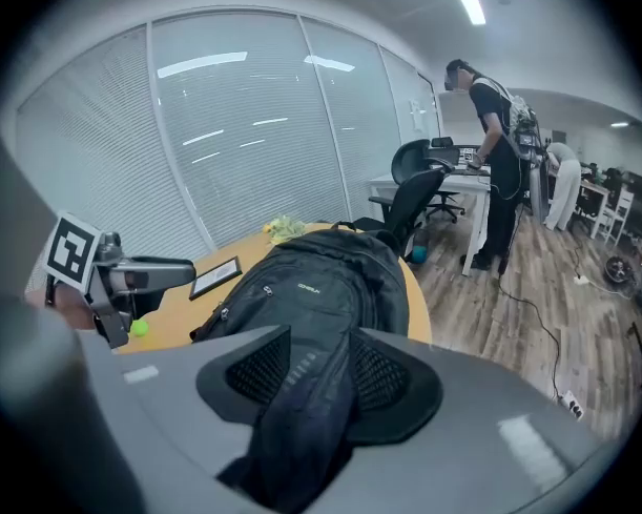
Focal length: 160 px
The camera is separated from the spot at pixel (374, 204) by 1.544 metres.
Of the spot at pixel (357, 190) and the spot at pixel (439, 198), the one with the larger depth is the spot at pixel (439, 198).
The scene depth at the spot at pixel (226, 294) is 0.421 metres.
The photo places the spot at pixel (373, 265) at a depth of 0.254 metres.
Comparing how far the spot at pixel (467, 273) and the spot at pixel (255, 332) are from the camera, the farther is the spot at pixel (467, 273).
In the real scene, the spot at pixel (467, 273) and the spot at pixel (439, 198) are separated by 1.474 metres, point to point.
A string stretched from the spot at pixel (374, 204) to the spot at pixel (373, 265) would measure 1.481 metres.
